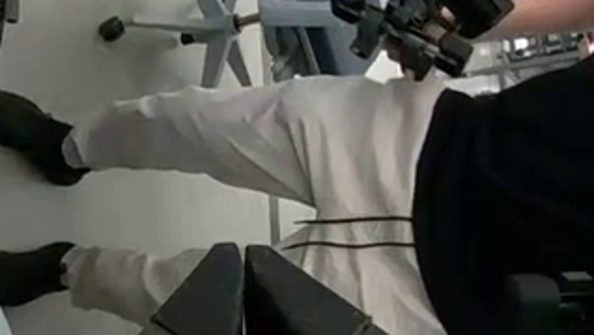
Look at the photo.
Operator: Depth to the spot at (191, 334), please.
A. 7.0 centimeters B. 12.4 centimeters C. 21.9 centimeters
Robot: A. 7.0 centimeters
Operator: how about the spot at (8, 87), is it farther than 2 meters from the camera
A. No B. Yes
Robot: A. No
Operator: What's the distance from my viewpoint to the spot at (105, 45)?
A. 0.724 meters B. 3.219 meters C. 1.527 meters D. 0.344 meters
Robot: C. 1.527 meters
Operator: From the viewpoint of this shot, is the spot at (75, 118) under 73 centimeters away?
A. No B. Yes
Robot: A. No
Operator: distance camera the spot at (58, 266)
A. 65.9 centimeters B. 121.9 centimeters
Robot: B. 121.9 centimeters
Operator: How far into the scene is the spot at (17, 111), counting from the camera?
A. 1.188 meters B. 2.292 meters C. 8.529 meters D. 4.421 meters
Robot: A. 1.188 meters
